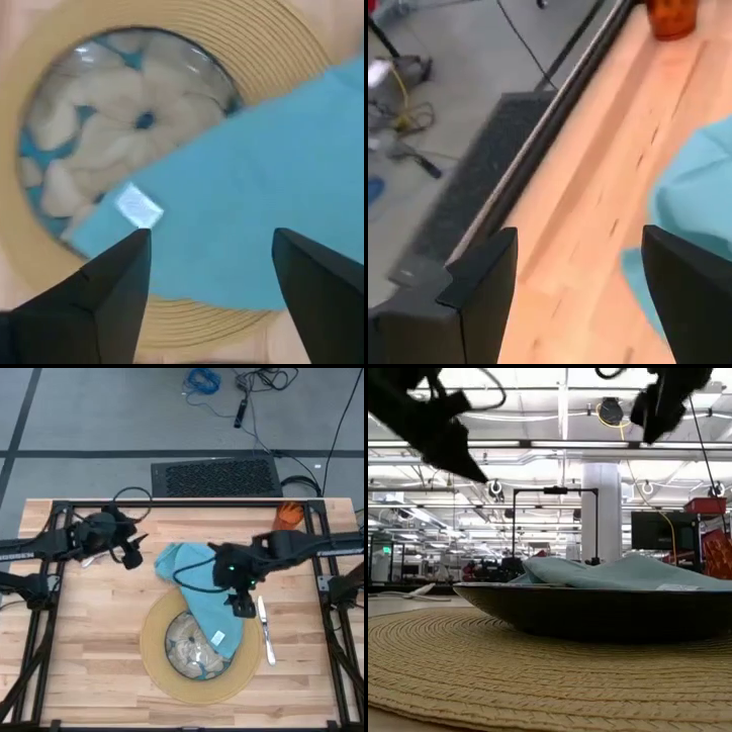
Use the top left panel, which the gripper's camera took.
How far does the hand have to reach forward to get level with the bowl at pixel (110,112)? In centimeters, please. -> 21.5 centimeters.
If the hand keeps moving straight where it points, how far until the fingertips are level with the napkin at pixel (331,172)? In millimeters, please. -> 152 millimeters.
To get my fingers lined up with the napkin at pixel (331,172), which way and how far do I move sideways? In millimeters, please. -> 108 millimeters right.
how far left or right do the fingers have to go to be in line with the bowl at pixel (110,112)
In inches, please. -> 3.1 inches left.
